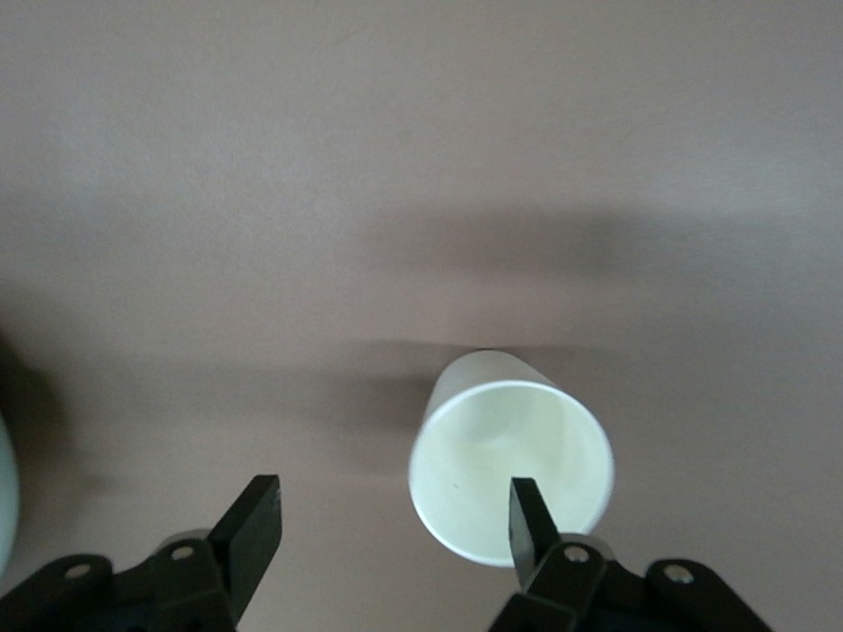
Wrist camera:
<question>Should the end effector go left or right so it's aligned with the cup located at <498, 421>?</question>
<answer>right</answer>
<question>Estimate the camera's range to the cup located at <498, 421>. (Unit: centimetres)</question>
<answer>27.3 cm</answer>
